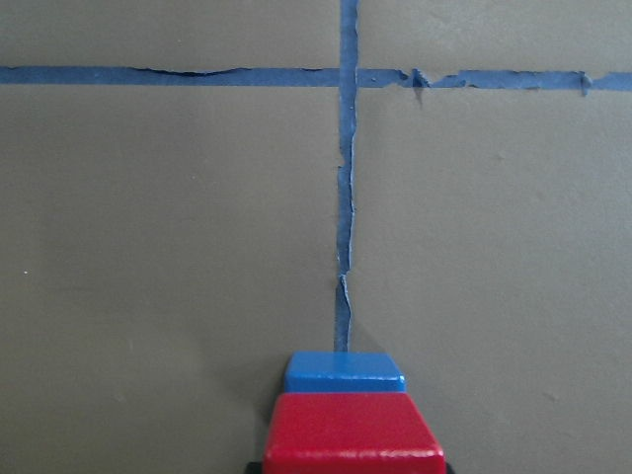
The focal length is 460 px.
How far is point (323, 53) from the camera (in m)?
0.245
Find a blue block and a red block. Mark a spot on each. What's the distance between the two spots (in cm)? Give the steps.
Blue block: pixel (345, 372), depth ≈ 19.4 cm
Red block: pixel (354, 433), depth ≈ 14.5 cm
Gap in the image plane ≈ 0.5 cm
Depth gap = 19.4 − 14.5 = 4.9 cm
Total distance = √(gap in the image plane² + depth gap²) = √(0.5² + 4.9²) = 4.9 cm
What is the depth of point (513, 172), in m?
0.241
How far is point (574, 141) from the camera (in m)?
0.241
